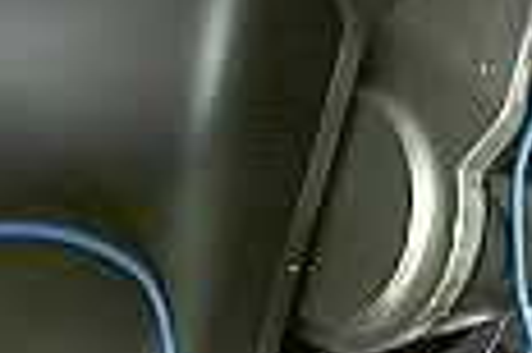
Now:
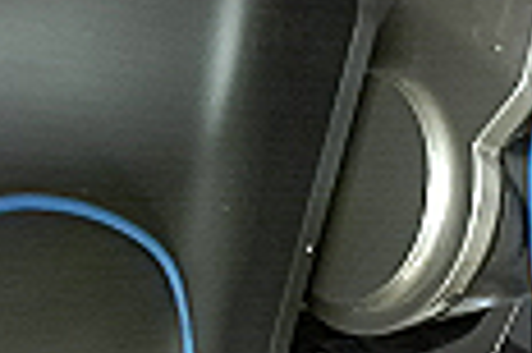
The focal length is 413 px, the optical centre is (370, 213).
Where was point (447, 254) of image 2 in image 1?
[433, 272]
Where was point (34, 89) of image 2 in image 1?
[12, 109]
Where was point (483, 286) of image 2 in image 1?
[468, 306]
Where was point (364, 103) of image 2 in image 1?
[350, 121]
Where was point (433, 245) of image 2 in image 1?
[419, 263]
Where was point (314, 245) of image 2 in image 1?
[299, 263]
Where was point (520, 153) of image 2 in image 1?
[505, 174]
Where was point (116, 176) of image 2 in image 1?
[97, 195]
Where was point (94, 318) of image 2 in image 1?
[73, 338]
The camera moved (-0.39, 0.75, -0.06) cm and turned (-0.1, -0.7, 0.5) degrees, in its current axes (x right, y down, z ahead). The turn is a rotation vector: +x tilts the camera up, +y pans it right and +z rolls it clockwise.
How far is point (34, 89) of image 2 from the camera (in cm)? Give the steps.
In image 1: (12, 109)
Lens distortion: small
With the camera's turn undone = (12, 109) rotated by (0.1, 0.7, -0.5) degrees = (20, 112)
Shift in y = 112 - 89 = 23 px
Pixels from centre = 112 - 213 = -101 px
Depth = (focal length * move down - pixels from centre * move ahead) / shift = (413 * 0.75 - (-101) * (-0.06)) / 23 = (309.75 - 6.06) / 23 = 303.69 / 23 = 13.2 cm
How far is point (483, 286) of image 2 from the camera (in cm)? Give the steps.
In image 1: (468, 306)
Lens distortion: small
With the camera's turn undone = (468, 306) rotated by (0.1, 0.7, -0.5) degrees = (474, 305)
Shift in y = 305 - 286 = 19 px
Pixels from centre = 305 - 213 = 92 px
Depth = (focal length * move down - pixels from centre * move ahead) / shift = (413 * 0.75 - 92 * (-0.06)) / 19 = (309.75 - (-5.52)) / 19 = 315.27 / 19 = 16.6 cm
